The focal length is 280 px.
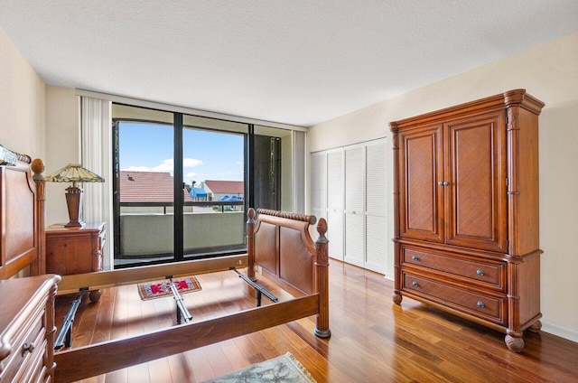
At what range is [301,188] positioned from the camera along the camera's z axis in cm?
523

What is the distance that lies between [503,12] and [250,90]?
96.0 inches

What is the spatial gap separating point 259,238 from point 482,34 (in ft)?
9.11

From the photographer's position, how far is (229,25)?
6.77ft

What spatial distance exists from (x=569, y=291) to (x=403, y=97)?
98.0 inches

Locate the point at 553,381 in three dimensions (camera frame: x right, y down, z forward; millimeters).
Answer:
(1600, 1151, 1679)

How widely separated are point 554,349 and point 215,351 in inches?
97.3

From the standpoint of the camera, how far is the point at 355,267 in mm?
4227

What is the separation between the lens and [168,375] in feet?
5.77

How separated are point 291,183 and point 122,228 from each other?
2.82m

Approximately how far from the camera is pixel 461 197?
234cm

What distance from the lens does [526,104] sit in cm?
208

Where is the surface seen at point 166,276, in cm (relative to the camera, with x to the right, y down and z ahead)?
(-123, 86, 278)

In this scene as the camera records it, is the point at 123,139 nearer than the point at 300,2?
No

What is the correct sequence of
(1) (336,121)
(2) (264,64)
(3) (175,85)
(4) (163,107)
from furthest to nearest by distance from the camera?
(1) (336,121) > (4) (163,107) > (3) (175,85) > (2) (264,64)

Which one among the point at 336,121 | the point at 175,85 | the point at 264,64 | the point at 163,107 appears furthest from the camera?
the point at 336,121

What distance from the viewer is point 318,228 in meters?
2.17

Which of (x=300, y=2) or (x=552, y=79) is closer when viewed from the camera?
(x=300, y=2)

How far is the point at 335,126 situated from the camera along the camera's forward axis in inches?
185

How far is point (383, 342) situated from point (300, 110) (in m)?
3.23

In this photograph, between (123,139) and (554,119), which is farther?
(123,139)

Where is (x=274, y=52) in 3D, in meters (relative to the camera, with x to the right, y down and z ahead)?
(-0.13, -1.23, 2.45)

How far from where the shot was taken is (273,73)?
9.49 feet
